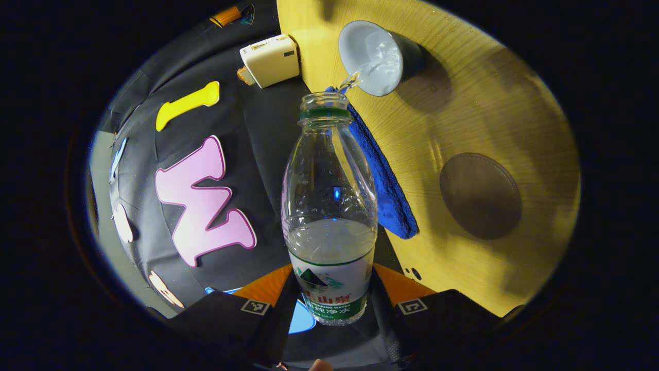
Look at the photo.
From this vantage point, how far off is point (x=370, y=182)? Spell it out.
ten centimetres
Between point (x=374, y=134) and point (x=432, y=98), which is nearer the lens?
point (x=432, y=98)
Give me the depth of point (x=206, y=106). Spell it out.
thirty-nine centimetres
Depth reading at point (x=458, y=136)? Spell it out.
twelve centimetres
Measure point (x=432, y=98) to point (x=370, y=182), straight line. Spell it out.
thirteen centimetres
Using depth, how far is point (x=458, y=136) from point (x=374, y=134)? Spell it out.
eighteen centimetres
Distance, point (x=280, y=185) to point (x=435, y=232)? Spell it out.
thirty-eight centimetres
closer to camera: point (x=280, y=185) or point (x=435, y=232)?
point (x=435, y=232)
